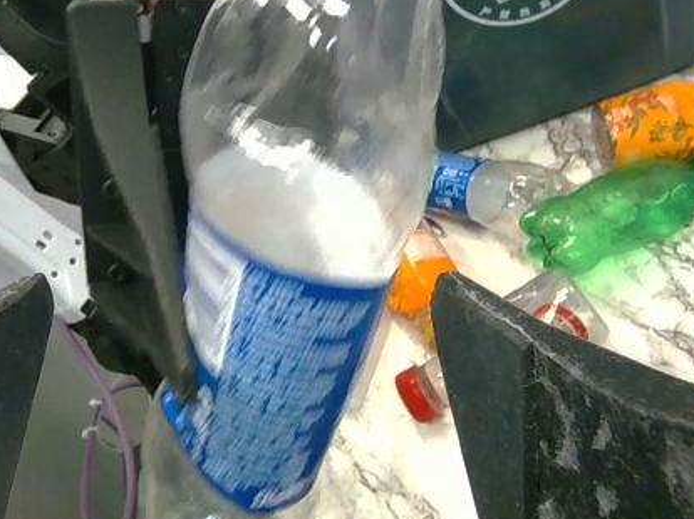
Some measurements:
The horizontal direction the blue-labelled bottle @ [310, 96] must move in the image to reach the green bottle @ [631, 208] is right.
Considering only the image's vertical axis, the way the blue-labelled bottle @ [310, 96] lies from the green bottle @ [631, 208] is up.
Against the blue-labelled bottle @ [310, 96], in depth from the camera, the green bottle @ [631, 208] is farther.
